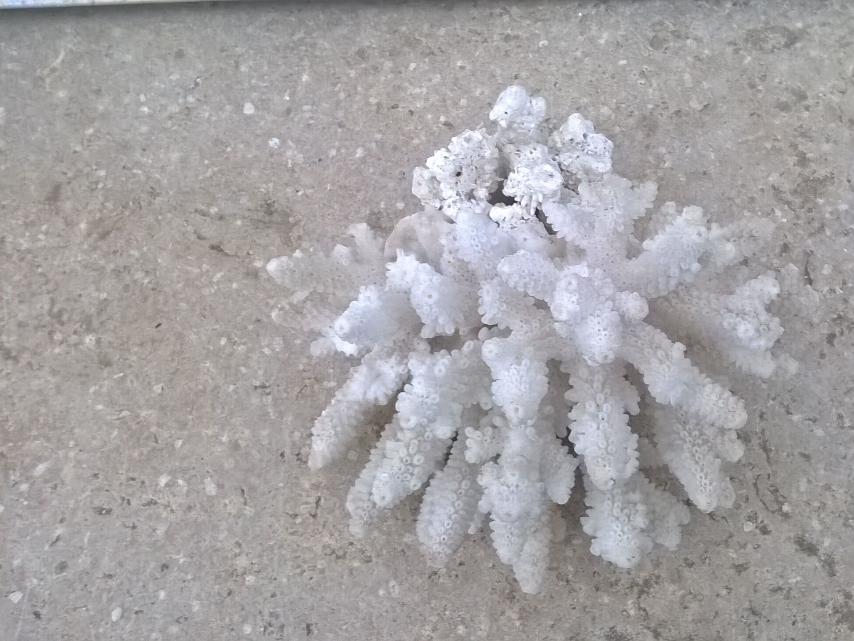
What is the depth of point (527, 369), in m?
0.24
